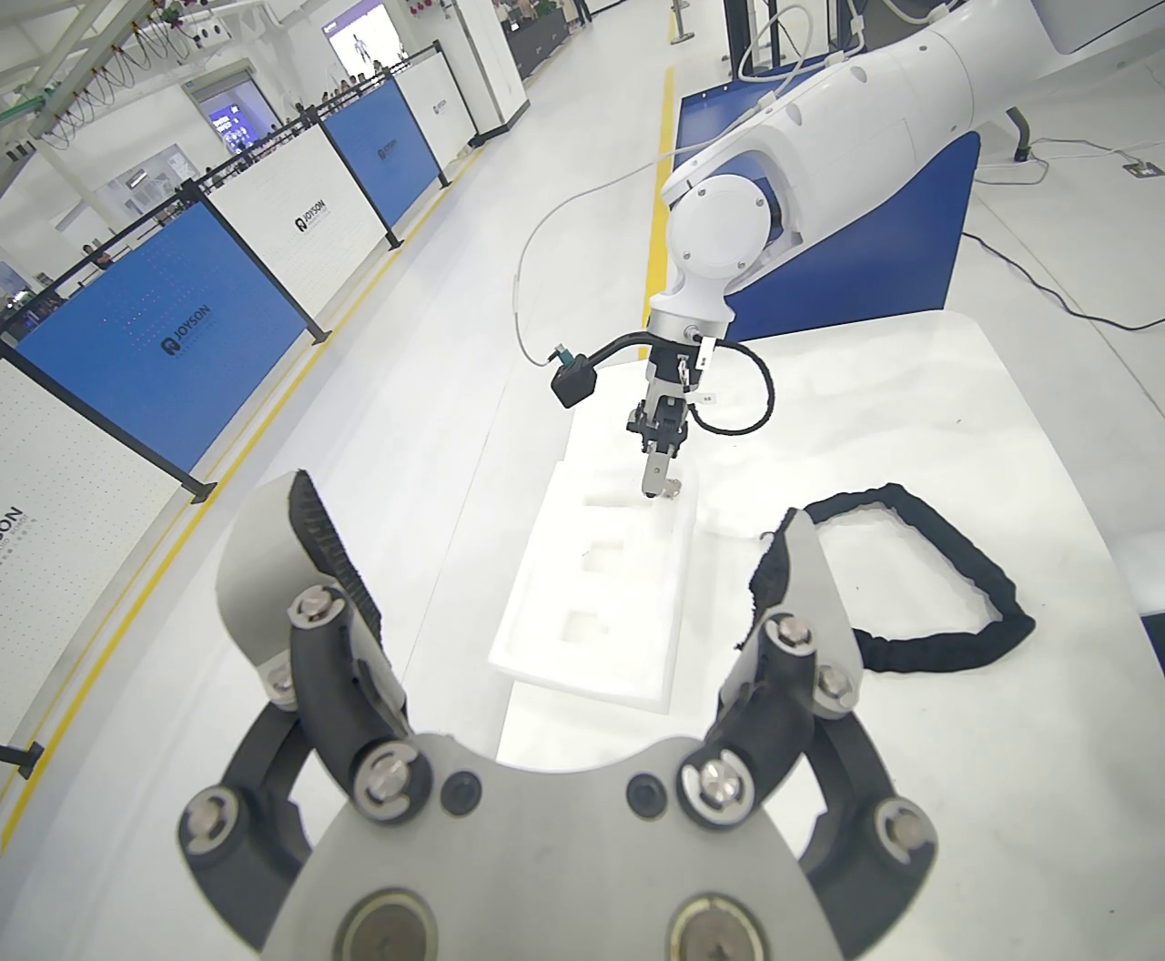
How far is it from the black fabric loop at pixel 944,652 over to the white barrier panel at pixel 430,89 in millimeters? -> 6403 mm.
